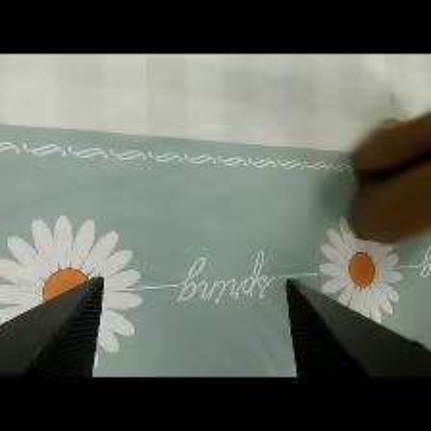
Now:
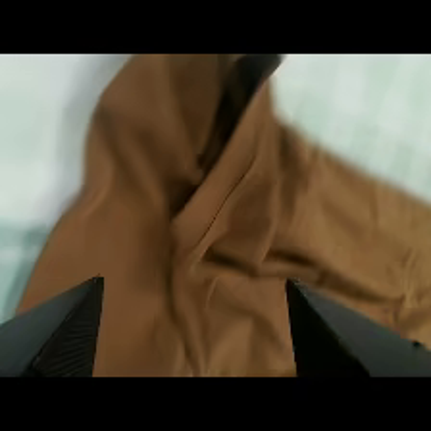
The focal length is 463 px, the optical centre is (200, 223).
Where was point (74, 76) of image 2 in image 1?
out of view
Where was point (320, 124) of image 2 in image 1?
out of view
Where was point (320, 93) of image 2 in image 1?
out of view
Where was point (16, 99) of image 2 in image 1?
out of view
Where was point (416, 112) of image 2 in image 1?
out of view
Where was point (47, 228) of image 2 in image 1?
out of view
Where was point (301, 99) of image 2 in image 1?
out of view
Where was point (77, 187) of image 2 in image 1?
out of view
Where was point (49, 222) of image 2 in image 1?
out of view
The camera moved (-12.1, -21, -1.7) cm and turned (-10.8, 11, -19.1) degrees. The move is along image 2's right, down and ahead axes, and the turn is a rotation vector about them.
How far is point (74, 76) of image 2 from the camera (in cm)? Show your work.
Match in image 1: out of view, so can't triangulate
Depth by eye ≈ 26.5 cm
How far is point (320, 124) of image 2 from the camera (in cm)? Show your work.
Match in image 1: out of view, so can't triangulate
Depth by eye ≈ 40.0 cm
